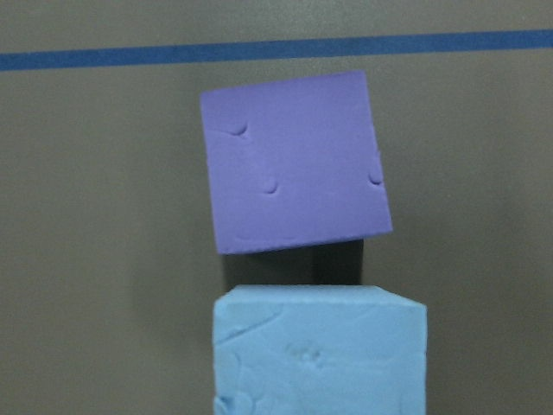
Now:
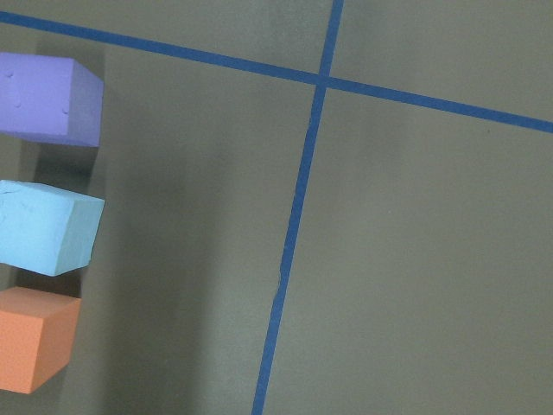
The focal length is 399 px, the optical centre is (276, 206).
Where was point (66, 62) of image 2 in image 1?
[348, 80]
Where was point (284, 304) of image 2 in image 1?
out of view
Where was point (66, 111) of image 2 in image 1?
[378, 178]
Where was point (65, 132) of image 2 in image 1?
[388, 225]
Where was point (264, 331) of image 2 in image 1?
out of view
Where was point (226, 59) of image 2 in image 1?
[549, 32]
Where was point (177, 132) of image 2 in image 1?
[500, 179]
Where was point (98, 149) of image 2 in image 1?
[363, 242]
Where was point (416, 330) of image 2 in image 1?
out of view
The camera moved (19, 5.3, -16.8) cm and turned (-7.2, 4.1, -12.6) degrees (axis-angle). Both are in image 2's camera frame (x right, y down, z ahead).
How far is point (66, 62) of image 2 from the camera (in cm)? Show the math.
Match in image 1: (348, 80)
Lens distortion: small
With the camera's turn undone = (348, 80) rotated by (7.2, -4.1, 12.6) degrees = (354, 41)
Shift in x = 354 − 66 = 288 px
Pixels from centre = 354 − 276 = 78 px
Depth = (focal length × move right − pixels from centre × move ahead) ÷ shift = (399 × 19 − 78 × (-16.8)) ÷ 288 = (7581 − (-1310.4)) ÷ 288 = 8891.4 ÷ 288 = 30.9 cm
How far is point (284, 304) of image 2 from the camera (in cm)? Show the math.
Match in image 1: out of view, so can't triangulate
Depth by eye ≈ 37.4 cm
